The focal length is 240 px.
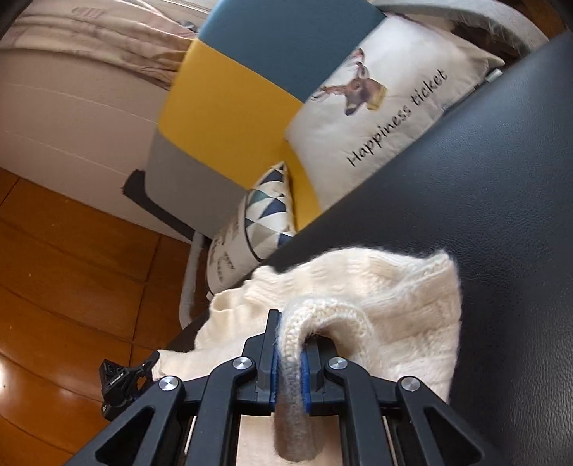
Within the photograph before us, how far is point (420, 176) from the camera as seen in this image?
0.551 feet

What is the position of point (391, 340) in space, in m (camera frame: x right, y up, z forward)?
(0.060, -0.061, 0.116)

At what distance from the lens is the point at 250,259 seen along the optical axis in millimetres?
671

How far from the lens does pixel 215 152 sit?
774 mm

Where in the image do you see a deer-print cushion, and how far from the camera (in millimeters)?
(371,106), 402 millimeters

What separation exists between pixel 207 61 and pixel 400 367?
32.03 inches

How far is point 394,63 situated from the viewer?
1.139 feet

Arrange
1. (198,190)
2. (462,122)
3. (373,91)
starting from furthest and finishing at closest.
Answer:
1. (198,190)
2. (373,91)
3. (462,122)

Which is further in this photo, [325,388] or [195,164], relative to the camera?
[195,164]

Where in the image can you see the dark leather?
(507, 214)

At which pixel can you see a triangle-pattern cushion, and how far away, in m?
[263, 218], 0.656 m

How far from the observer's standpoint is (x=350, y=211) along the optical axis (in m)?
0.231

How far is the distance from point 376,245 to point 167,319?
1362 mm

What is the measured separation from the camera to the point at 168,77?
69.0 cm

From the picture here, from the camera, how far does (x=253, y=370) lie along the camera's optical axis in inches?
2.93

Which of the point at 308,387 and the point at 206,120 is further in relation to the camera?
the point at 206,120

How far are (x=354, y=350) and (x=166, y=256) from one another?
1573mm

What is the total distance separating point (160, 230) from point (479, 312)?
1.691m

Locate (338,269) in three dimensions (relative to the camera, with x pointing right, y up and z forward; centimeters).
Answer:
(4.1, -2.9, 18.2)

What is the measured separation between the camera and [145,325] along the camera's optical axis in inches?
43.06
